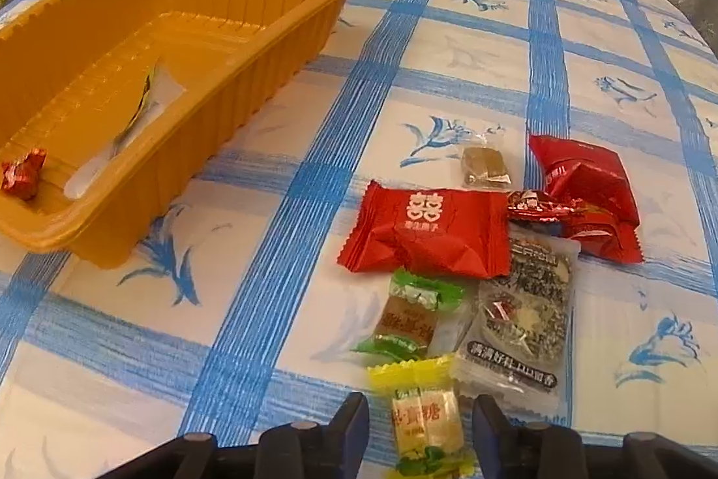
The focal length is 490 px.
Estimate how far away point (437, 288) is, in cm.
18.9
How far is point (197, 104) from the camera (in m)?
0.162
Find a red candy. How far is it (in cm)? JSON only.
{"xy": [23, 171], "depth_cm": 18.8}
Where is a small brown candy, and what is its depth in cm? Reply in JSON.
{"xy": [486, 165], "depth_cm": 24.4}
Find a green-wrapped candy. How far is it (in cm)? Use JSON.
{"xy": [411, 318], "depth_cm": 18.1}
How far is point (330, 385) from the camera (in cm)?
17.6
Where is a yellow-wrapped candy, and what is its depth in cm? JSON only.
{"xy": [426, 425], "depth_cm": 15.7}
